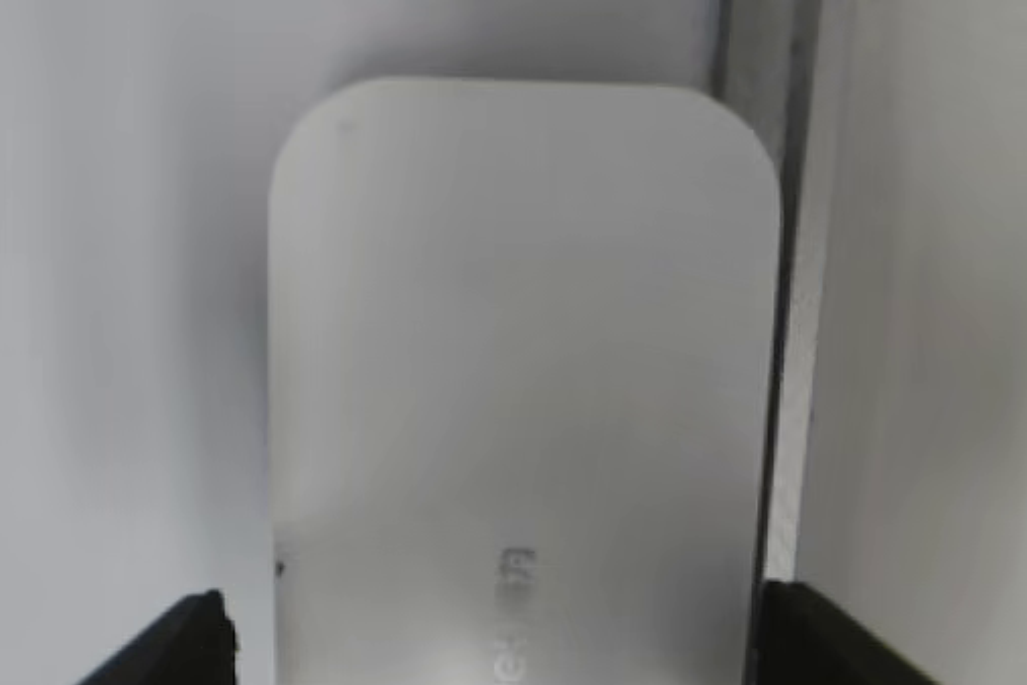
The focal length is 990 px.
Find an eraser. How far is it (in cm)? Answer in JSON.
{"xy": [515, 404], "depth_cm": 12.8}
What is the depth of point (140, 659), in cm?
9.9
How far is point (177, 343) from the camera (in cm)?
15.3
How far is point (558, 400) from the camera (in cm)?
12.8
